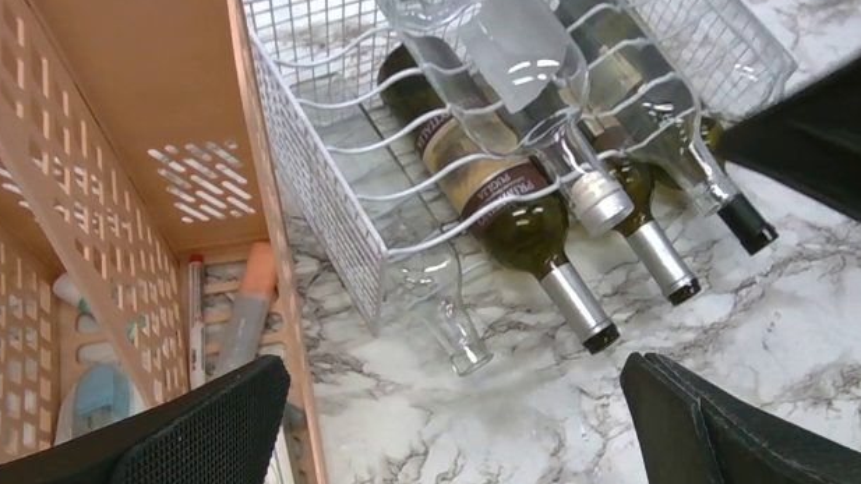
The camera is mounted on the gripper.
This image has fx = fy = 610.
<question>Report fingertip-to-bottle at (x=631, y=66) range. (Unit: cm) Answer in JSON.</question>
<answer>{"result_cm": 43.0}</answer>
